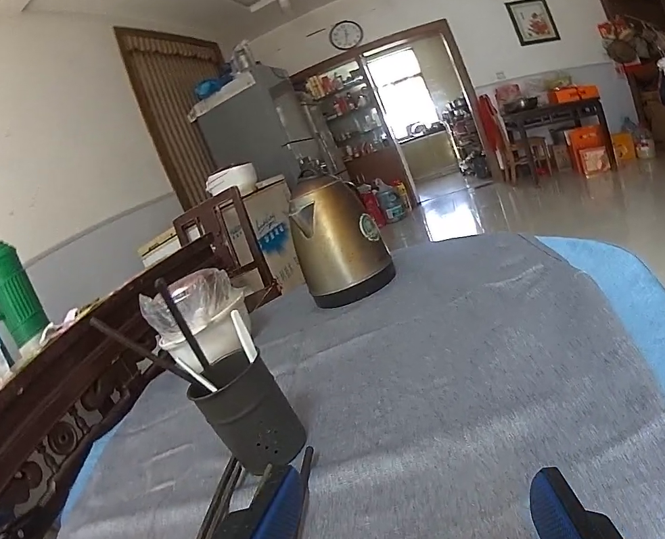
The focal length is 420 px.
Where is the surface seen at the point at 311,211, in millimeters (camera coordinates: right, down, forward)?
(-35, -93, 665)

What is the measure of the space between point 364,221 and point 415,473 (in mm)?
472

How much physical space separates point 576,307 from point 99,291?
2063 mm

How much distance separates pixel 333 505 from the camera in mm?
280

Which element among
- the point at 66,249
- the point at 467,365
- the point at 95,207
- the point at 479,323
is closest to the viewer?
the point at 467,365

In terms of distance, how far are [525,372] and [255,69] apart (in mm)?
3147

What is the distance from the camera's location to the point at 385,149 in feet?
14.874

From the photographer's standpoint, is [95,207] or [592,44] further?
[592,44]

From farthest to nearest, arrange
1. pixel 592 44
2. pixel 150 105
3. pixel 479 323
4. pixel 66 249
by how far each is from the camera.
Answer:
1. pixel 592 44
2. pixel 150 105
3. pixel 66 249
4. pixel 479 323

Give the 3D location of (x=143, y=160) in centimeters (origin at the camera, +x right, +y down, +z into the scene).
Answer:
(-123.6, -75.4, 245.9)

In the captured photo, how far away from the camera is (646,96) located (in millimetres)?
3388

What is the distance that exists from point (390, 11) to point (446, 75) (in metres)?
0.991

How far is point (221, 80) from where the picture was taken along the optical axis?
9.658ft

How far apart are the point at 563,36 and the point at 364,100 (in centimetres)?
233.7

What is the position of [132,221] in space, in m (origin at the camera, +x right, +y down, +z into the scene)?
(-1.171, -0.332, 2.241)

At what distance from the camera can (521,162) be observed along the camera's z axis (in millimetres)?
3929

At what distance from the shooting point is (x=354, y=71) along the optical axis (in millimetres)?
4405

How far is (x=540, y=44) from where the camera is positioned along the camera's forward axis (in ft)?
12.071

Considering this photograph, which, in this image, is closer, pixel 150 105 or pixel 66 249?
pixel 66 249

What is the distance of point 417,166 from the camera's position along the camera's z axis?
192.76 inches

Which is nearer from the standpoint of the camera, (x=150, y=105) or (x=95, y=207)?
(x=95, y=207)

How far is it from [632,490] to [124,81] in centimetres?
315.3

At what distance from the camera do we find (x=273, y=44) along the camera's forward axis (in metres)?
4.347
